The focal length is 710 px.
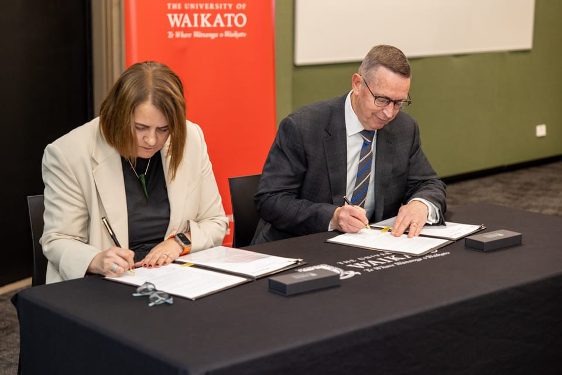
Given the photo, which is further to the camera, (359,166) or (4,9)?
(4,9)

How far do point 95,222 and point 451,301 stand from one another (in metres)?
1.17

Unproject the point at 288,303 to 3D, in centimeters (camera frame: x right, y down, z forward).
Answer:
(2, 29, 177)

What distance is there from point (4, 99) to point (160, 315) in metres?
2.78

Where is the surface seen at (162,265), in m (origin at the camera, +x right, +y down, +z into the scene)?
(-0.35, 0.23, 2.11)

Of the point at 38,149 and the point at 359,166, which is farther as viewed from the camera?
the point at 38,149

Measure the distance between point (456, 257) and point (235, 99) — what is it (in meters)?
2.45

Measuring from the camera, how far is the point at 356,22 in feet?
20.2

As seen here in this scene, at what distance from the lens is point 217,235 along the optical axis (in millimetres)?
2516

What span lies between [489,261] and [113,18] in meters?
2.81

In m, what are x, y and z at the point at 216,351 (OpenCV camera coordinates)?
(-0.13, 0.34, 1.46)

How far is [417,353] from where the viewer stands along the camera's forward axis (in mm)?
1767

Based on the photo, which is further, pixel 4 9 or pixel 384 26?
pixel 384 26

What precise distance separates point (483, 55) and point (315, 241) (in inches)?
229

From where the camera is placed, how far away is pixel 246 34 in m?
4.32

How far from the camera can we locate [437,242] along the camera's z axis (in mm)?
2371

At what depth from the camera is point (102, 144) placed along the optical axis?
2.37 meters

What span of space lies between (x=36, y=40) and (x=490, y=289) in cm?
319

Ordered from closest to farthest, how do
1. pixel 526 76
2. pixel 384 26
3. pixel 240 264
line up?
pixel 240 264, pixel 384 26, pixel 526 76

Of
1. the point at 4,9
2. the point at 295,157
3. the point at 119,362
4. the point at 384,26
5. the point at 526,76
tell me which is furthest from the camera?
the point at 526,76

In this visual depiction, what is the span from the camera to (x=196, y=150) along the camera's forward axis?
2.59m

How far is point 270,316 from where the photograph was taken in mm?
1676

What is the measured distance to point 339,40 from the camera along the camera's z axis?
20.0ft
